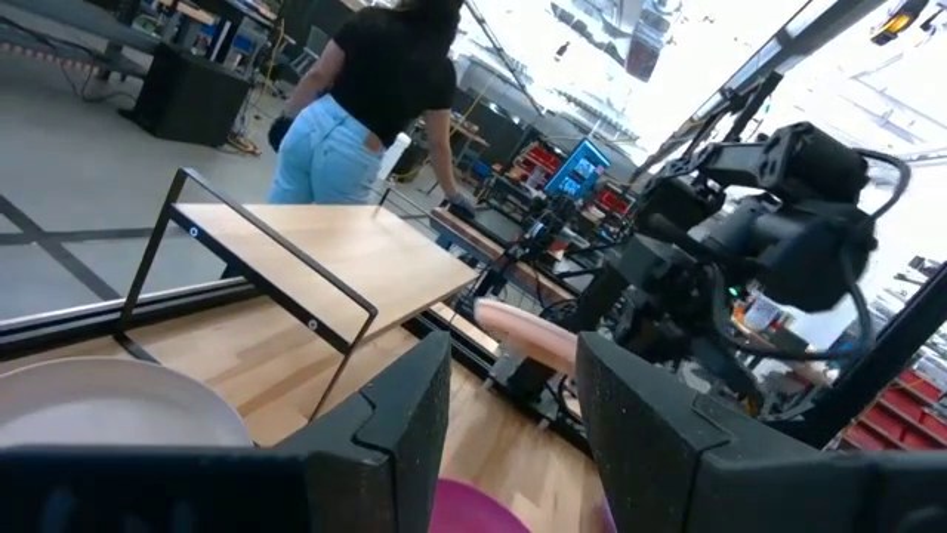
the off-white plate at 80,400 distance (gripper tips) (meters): 0.414
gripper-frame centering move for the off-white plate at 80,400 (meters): left 0.316 / down 0.163
